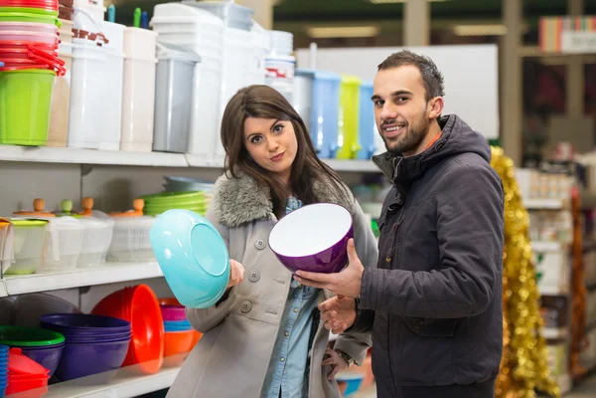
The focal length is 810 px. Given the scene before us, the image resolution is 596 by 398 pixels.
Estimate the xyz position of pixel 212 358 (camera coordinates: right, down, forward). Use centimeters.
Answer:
(-25, 46, 234)

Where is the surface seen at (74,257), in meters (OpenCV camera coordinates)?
(-0.68, 0.18, 2.50)

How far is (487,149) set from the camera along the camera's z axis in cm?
209

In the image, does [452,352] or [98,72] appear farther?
[98,72]

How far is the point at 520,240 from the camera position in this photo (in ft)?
15.1

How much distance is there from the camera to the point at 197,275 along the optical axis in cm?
206

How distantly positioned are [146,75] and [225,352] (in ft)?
3.31

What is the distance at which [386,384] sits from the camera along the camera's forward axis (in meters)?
2.13

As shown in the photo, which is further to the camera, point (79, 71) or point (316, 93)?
point (316, 93)

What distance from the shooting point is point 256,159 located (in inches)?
93.4

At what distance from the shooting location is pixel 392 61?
2104mm

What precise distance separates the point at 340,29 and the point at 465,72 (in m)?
8.37

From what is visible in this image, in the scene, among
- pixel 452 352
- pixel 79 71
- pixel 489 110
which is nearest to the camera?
pixel 452 352

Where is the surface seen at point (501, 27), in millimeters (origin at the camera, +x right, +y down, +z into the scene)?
(3122, -2633, 12516)

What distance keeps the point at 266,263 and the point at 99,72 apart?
2.73 ft

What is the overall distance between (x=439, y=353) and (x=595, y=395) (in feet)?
17.9

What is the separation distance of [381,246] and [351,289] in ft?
0.92

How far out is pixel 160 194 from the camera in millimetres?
3092

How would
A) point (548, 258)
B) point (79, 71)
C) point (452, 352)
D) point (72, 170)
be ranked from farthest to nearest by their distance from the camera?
point (548, 258), point (72, 170), point (79, 71), point (452, 352)

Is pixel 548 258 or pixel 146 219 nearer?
pixel 146 219

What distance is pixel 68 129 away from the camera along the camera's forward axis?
249 centimetres

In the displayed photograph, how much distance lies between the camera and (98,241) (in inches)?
103

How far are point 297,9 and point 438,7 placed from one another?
2.11 metres
